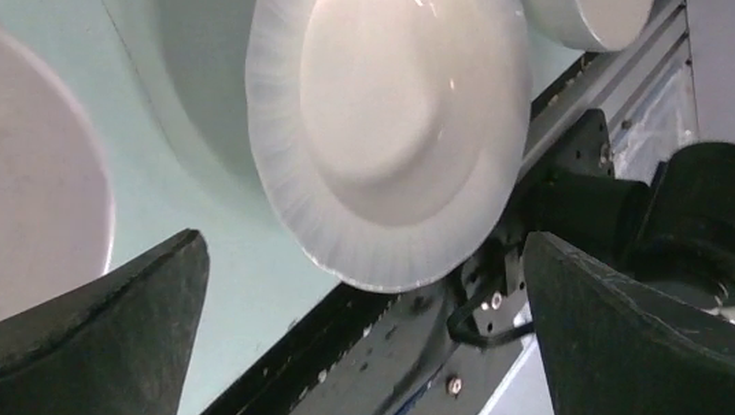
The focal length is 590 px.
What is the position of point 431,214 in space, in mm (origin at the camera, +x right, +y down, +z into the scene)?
(31, 3, 287)

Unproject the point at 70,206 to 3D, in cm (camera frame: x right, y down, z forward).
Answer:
(-7.8, 0.0, 15.4)

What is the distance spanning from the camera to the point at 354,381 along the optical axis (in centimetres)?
30.3

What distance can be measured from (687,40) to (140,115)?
56.2 cm

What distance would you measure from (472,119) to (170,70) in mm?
159

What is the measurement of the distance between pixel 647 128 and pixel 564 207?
0.222 meters

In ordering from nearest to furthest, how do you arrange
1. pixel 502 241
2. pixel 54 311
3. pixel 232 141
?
1. pixel 54 311
2. pixel 232 141
3. pixel 502 241

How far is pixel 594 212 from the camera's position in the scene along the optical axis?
35.4 cm

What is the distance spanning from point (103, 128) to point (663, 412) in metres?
0.187

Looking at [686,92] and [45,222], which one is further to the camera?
[686,92]

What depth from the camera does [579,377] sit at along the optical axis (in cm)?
11.2

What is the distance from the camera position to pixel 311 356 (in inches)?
11.34

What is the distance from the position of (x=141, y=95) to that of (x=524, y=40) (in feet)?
0.658

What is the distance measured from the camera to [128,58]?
20.5cm

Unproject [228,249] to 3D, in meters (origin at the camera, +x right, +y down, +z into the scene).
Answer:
(-0.057, 0.017, 0.245)

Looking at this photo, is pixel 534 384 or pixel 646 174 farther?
pixel 646 174

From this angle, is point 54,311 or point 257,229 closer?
point 54,311

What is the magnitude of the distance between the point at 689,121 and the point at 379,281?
0.496m

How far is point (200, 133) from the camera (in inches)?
9.01

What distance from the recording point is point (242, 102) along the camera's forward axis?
0.239 meters

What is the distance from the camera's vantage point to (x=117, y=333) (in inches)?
3.85

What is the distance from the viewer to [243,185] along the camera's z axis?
0.246 metres

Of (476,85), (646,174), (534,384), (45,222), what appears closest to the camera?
(45,222)
